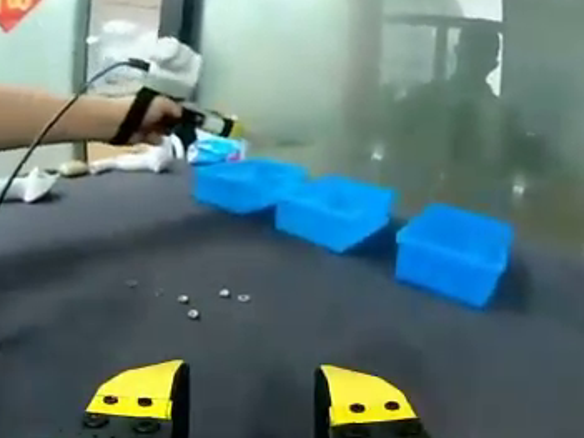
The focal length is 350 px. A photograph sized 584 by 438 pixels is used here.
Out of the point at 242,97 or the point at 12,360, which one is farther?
the point at 242,97

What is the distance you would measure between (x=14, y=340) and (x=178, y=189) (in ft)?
1.50

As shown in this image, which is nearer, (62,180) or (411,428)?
(411,428)

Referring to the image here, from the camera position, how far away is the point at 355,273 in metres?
0.38

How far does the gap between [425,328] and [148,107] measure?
1.291ft

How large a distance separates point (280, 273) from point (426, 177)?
398 millimetres

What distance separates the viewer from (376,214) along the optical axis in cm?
47.3

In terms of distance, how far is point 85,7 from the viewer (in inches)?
52.86

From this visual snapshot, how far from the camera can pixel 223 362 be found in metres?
0.23

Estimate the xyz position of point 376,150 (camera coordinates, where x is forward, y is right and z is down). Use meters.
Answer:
(0.677, 0.170, -0.133)

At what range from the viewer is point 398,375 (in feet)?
0.75

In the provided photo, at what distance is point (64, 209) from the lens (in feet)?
1.53

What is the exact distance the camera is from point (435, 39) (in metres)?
0.54

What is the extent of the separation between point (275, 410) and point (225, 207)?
0.38 meters

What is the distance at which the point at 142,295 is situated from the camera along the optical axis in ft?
0.96

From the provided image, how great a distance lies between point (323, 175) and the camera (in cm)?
77.0

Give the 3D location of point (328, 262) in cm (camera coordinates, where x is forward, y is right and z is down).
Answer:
(40.0, 4.2, 4.9)

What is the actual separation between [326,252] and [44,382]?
1.089ft

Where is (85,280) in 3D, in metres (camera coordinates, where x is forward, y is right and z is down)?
(0.297, -0.199, 0.063)

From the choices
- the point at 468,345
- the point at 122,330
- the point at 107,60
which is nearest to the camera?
the point at 122,330

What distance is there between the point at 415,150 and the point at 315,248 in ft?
1.07

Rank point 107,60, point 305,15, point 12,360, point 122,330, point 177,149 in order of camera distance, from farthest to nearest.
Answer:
point 107,60 → point 177,149 → point 305,15 → point 122,330 → point 12,360

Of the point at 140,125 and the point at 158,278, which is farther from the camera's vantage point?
the point at 140,125
